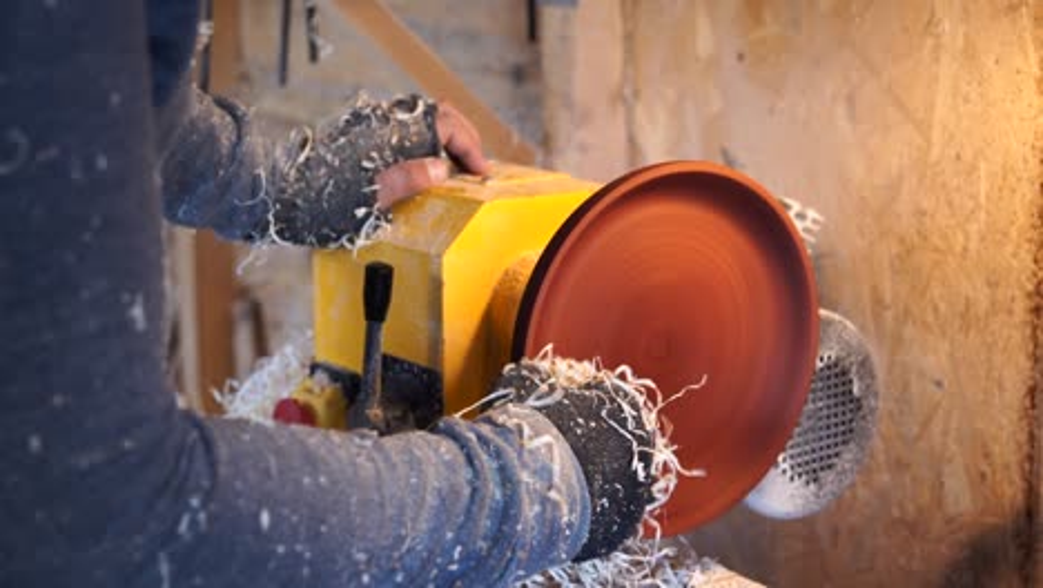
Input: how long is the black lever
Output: 0.14 meters
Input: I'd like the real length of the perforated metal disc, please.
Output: 0.18 meters
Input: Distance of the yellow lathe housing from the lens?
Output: 1.51 meters
